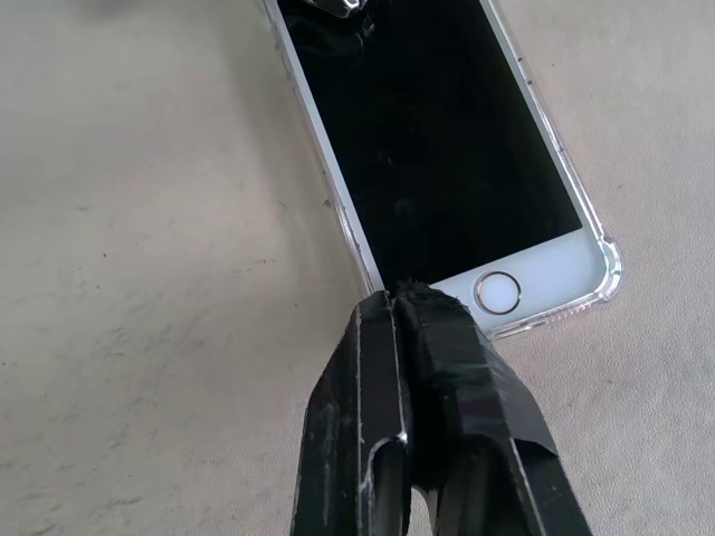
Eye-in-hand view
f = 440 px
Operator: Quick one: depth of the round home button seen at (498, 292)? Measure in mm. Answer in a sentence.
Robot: Seen from the camera, the round home button seen at (498, 292) lies at a depth of 105 mm.
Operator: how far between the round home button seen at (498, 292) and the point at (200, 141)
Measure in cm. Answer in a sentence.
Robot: The distance of the round home button seen at (498, 292) from the point at (200, 141) is about 8.8 cm.
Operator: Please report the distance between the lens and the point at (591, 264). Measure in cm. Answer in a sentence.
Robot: From where the picture was taken, the point at (591, 264) is about 10.2 cm away.
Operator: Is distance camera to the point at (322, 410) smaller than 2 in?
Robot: Nope
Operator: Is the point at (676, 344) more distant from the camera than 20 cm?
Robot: Nope
